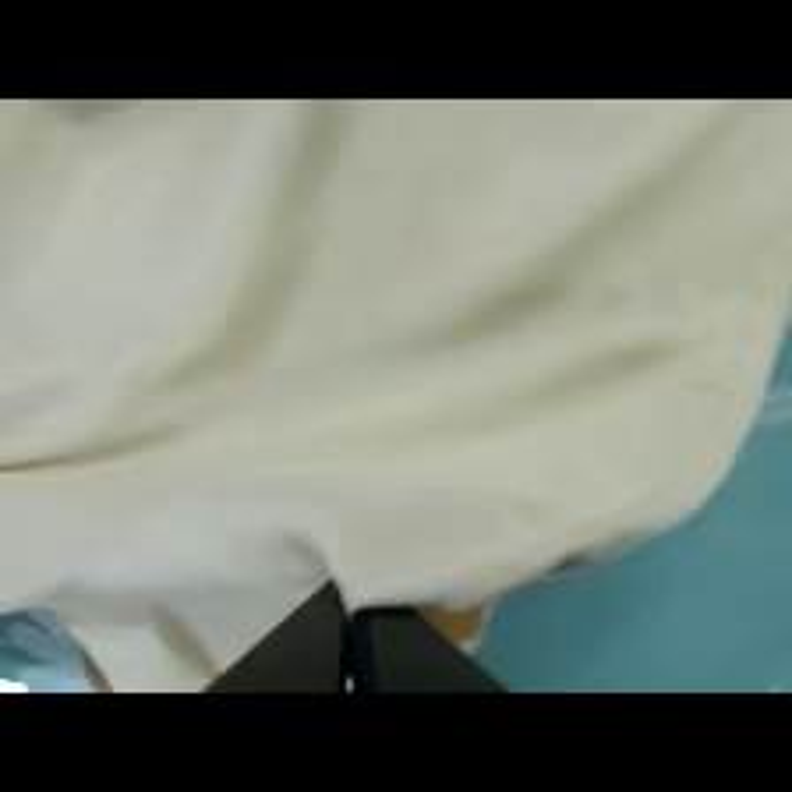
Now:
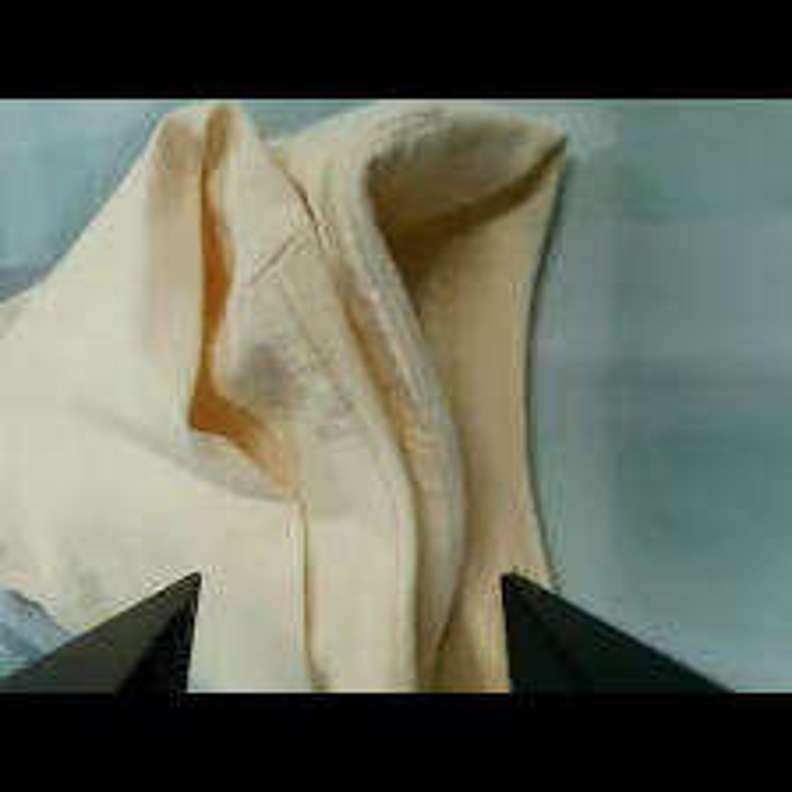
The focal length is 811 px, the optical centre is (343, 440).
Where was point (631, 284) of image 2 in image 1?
out of view
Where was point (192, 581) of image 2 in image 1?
on the gripper
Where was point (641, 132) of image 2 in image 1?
out of view
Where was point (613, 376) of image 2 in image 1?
out of view
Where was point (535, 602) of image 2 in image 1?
on the gripper
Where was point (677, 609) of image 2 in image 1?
out of view
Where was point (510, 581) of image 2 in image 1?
on the gripper
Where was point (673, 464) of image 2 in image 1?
out of view
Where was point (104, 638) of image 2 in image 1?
on the gripper
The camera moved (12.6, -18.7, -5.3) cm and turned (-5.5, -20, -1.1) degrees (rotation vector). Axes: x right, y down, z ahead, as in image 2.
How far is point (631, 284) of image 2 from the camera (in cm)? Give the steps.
Same point in image 1: out of view, so can't triangulate
Depth by eye ≈ 16.4 cm
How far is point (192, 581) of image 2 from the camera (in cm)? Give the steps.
Same point in image 1: it moves with the camera, so can't triangulate
Depth by eye ≈ 19.0 cm
